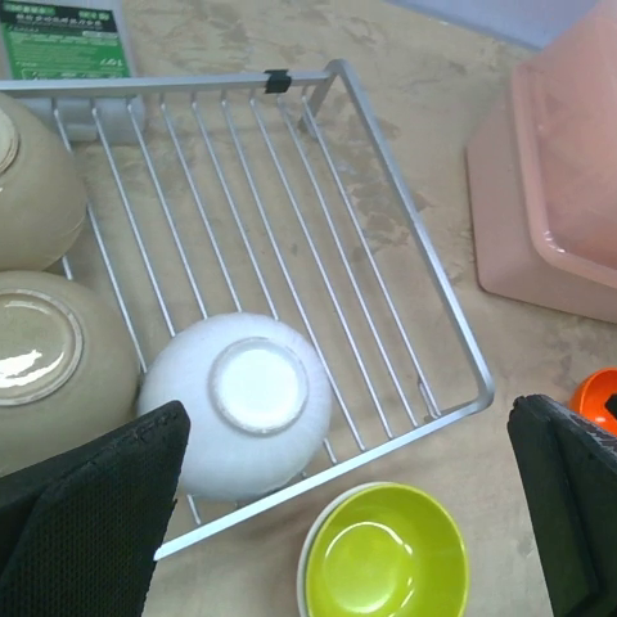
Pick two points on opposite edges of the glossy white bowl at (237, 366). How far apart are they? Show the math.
Physical size ≈ 10.6 cm
Edge pixels: (195, 324), (284, 484)
Size in pixels = √((284 − 195)² + (484 − 324)²) = 183 px
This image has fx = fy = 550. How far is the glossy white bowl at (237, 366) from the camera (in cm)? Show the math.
Distance from the camera = focal length × physical size / size in pixels = 550 × 10.6 / 183 = 31.9 cm
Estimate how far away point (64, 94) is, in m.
0.35
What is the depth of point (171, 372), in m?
0.30
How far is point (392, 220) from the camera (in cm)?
52.4
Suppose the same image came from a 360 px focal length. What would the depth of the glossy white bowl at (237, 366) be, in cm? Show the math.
Distance from the camera = focal length × physical size / size in pixels = 360 × 10.6 / 183 = 20.9 cm
